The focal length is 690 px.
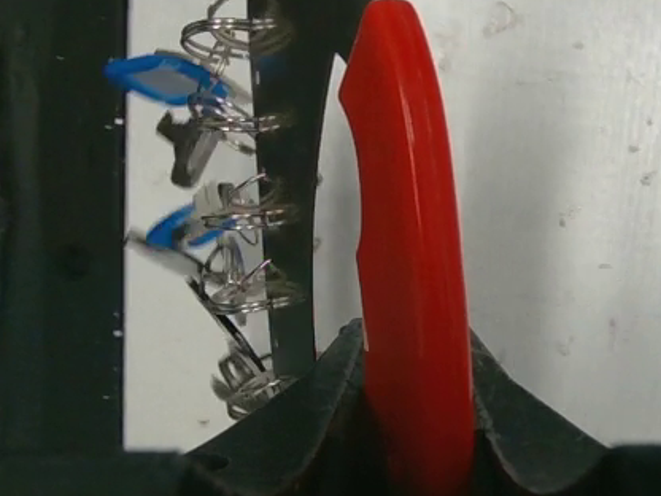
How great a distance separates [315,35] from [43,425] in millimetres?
240

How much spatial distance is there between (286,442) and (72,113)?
0.245 metres

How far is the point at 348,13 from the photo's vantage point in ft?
0.486

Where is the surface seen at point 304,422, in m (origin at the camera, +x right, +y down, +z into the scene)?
(-0.003, 0.023, 0.092)

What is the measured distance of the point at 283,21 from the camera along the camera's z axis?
15.4 cm

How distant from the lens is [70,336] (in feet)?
1.012

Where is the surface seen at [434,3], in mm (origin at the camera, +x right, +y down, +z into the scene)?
(37, -86, 241)

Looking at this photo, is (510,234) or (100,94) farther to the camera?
(100,94)

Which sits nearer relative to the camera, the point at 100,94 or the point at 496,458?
the point at 496,458

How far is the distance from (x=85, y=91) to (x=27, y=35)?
3.4cm

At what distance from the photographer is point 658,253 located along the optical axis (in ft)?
0.735

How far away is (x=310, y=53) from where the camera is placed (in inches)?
6.05

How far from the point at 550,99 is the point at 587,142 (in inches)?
0.77

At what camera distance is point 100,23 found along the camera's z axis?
0.287 m

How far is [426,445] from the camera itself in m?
0.085

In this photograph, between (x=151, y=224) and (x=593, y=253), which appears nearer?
(x=593, y=253)

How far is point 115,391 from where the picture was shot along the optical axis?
30.4cm

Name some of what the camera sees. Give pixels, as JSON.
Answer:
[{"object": "crescent", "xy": [291, 162]}]
